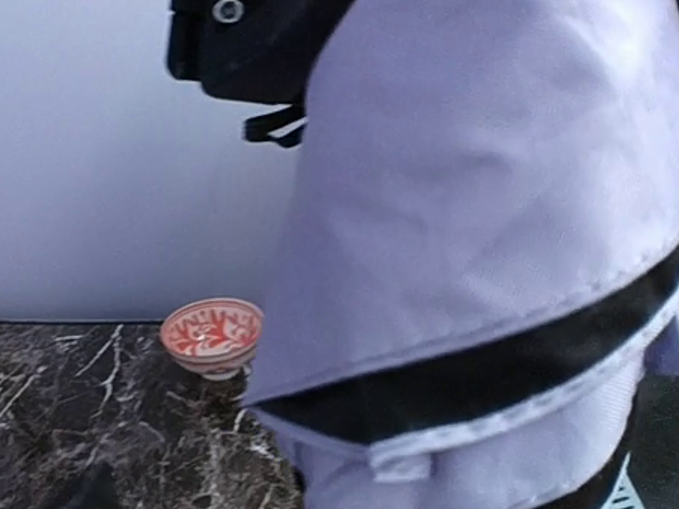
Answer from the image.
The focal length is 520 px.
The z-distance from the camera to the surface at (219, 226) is 0.684 meters.
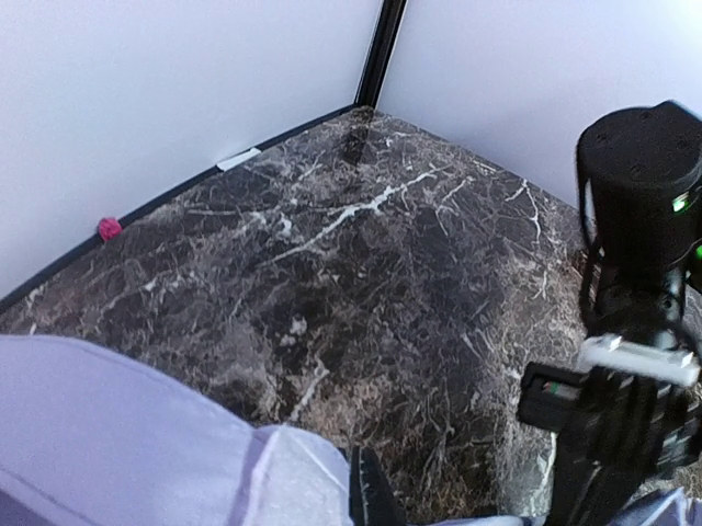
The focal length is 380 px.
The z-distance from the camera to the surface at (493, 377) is 0.253 meters.
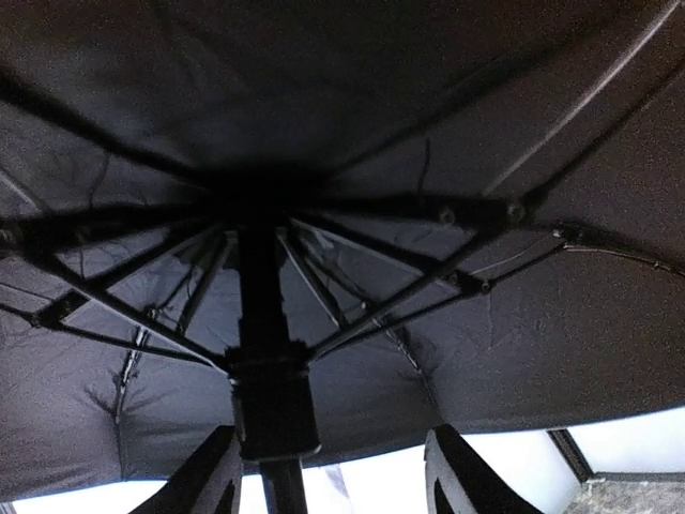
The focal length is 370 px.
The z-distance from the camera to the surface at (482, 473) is 0.065 meters.
